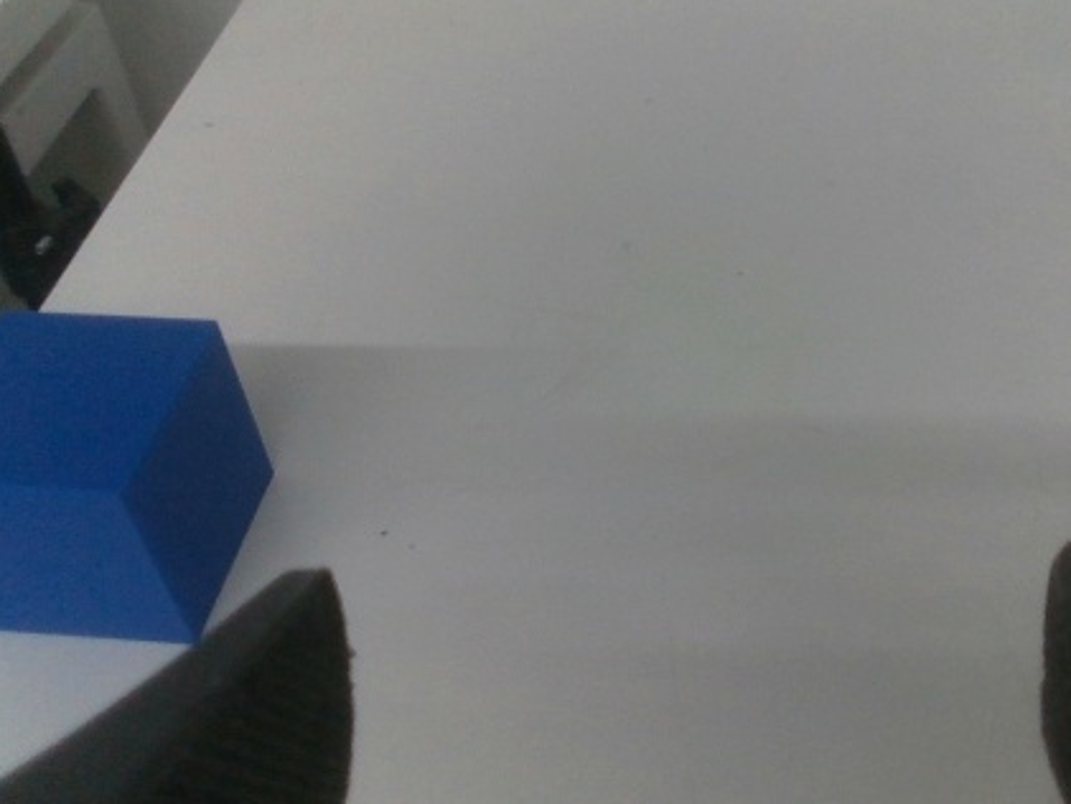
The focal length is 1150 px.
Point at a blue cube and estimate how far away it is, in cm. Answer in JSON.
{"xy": [77, 471], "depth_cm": 21.2}
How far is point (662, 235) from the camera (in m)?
0.34
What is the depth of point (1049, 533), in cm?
25.4
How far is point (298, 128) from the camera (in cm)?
39.7
